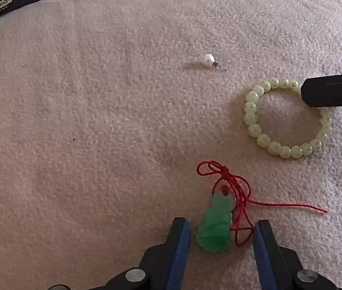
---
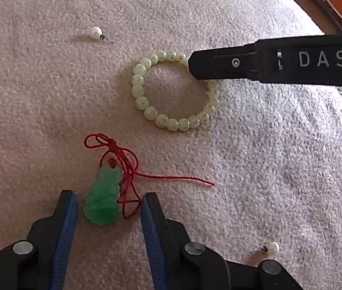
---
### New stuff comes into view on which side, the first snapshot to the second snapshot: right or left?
Right.

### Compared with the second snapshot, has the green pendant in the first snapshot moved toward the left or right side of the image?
Right.

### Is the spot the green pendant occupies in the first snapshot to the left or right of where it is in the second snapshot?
Right.

